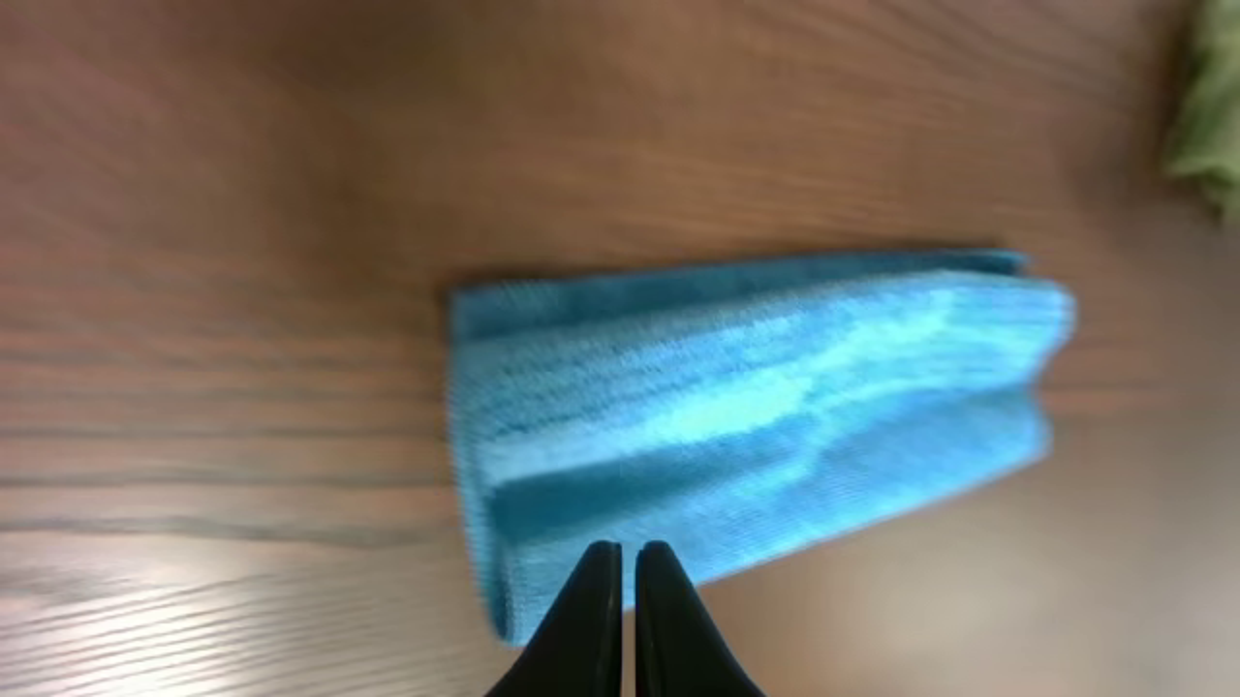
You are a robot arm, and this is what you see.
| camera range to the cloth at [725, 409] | 0.24 meters |
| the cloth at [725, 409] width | 0.12 meters |
